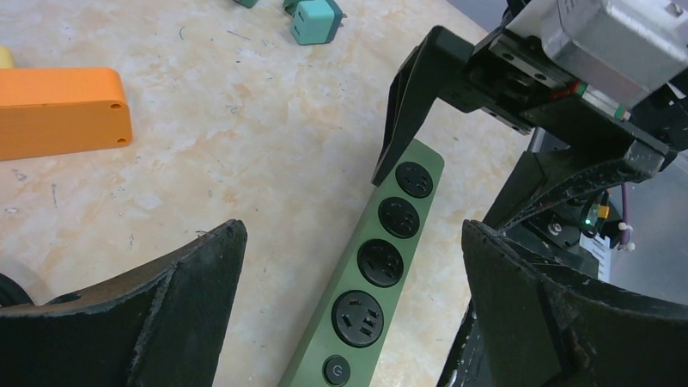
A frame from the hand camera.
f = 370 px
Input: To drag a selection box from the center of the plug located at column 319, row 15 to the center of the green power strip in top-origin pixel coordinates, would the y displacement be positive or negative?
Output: Positive.
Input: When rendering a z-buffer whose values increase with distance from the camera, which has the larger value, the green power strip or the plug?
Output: The plug.
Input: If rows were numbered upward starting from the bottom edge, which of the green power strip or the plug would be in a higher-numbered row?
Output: The plug.
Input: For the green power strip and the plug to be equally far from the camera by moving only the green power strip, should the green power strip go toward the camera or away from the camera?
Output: Away from the camera.
